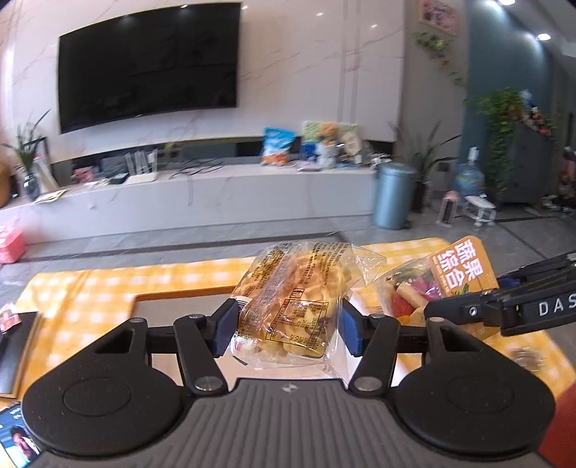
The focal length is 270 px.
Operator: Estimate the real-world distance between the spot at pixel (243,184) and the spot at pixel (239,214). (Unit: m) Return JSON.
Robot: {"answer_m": 0.18}
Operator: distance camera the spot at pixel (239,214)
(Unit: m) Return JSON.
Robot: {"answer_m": 1.60}
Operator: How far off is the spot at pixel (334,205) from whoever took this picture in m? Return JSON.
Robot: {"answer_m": 1.73}
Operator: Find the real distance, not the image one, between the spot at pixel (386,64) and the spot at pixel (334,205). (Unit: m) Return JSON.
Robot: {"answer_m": 1.11}
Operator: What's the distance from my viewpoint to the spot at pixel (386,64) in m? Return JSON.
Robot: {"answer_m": 1.58}
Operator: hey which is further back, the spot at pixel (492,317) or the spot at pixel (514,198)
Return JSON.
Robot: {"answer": "spot at pixel (514,198)"}
